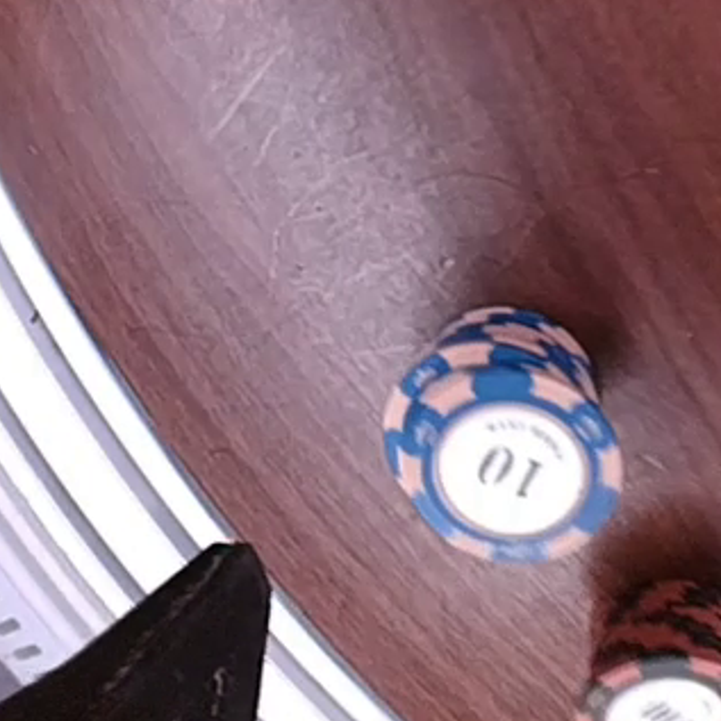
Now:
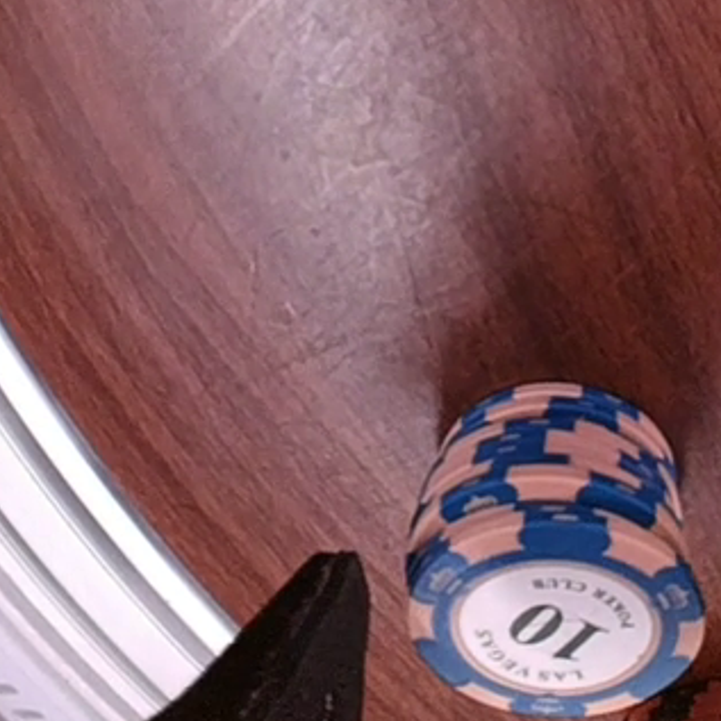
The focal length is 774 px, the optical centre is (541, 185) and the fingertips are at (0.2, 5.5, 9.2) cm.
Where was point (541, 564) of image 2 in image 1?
[489, 408]
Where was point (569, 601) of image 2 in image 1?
[515, 441]
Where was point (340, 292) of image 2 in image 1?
[337, 251]
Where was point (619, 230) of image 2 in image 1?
[527, 187]
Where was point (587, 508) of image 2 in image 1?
[514, 363]
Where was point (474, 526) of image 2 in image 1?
[440, 387]
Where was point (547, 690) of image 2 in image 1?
[514, 533]
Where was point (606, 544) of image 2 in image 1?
[531, 385]
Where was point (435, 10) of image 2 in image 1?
[393, 47]
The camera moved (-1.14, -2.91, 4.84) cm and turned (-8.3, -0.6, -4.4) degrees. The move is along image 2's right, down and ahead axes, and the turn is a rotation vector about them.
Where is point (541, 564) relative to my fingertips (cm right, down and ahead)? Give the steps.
Same point in image 1: (489, 408)
Lens distortion: too large to triangulate
Estimated depth ~ 8.5 cm
Right of the camera ~ 0.0 cm
Down from the camera ~ 4.5 cm
From the fingertips = (right, down, depth) - fingertips = (0.0, 4.5, 8.5) - (0.2, 5.5, 9.2) = (-0.2, -1.0, -0.7) cm
Between the fingers? maybe
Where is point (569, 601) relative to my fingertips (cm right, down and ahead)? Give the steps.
Same point in image 1: (515, 441)
Lens distortion: too large to triangulate
Estimated depth ~ 8.7 cm
Right of the camera ~ 0.4 cm
Down from the camera ~ 5.2 cm
From the fingertips = (right, down, depth) - fingertips = (0.4, 5.2, 8.7) - (0.2, 5.5, 9.2) = (0.2, -0.3, -0.5) cm
Between the fingers? yes
